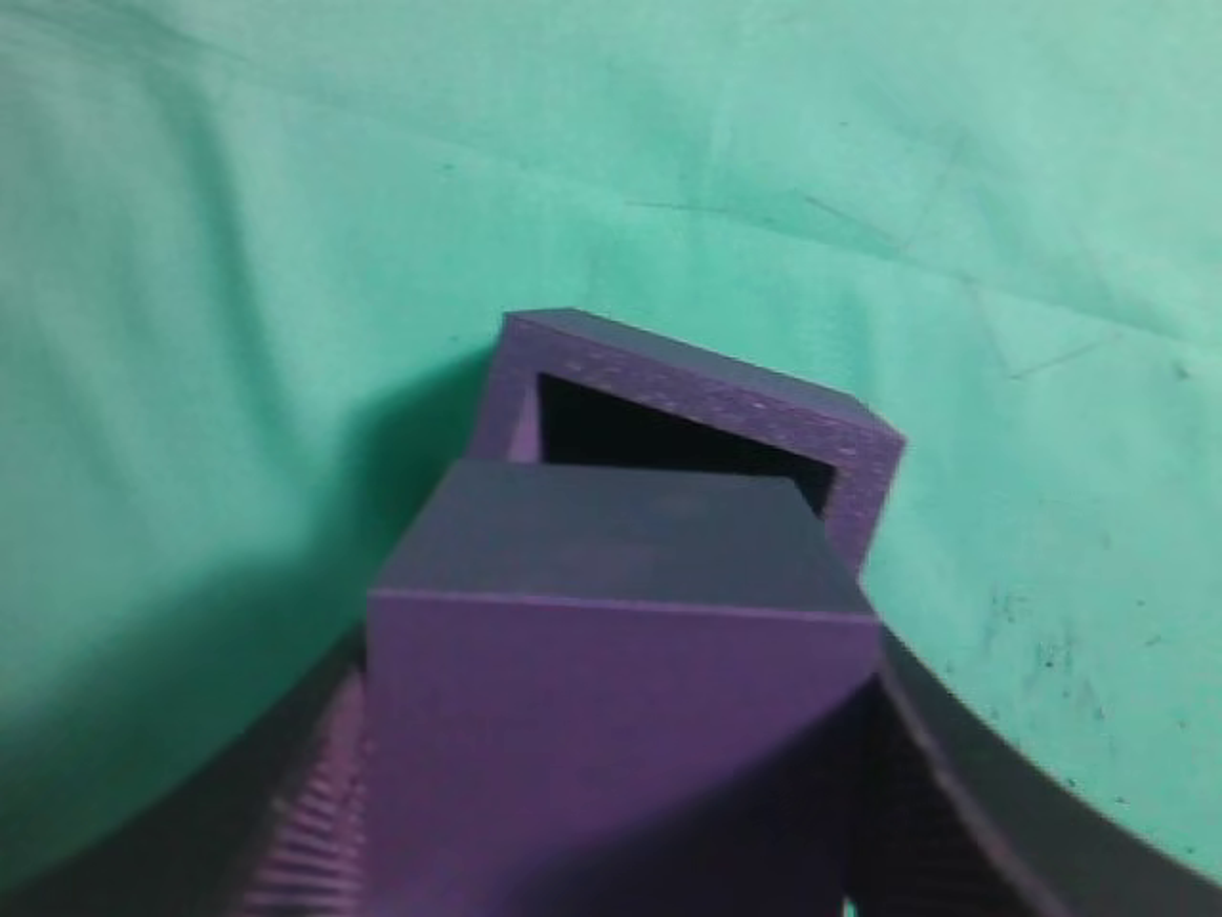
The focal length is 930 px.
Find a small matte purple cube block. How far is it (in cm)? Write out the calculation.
Pixel: (625, 658)
Edge pixels: (369, 688), (863, 688)
Span in the image = 863 − 369 = 494 px
True span ≈ 5.1 cm
Distance from the camera = focal length × true span ÷ span in the image = 930 × 5.1 ÷ 494 = 9.6 cm
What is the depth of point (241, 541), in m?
0.284
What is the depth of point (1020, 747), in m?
0.264
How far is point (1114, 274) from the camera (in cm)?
24.7
